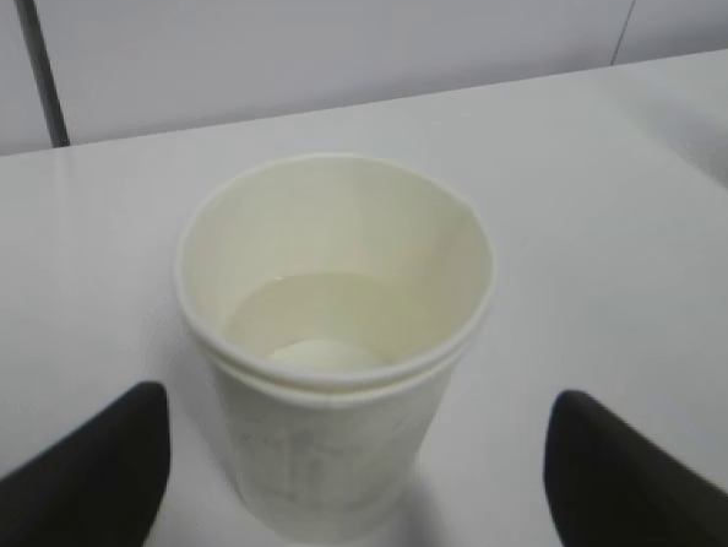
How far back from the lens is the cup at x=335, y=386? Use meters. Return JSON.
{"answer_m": 0.104}
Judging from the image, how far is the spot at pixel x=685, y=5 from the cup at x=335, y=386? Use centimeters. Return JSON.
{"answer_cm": 48.7}
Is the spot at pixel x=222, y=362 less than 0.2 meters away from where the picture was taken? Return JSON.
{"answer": true}
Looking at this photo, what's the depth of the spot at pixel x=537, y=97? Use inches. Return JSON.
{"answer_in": 15.6}
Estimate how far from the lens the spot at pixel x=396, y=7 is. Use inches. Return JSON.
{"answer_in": 13.8}
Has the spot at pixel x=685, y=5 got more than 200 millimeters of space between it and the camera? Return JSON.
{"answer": true}
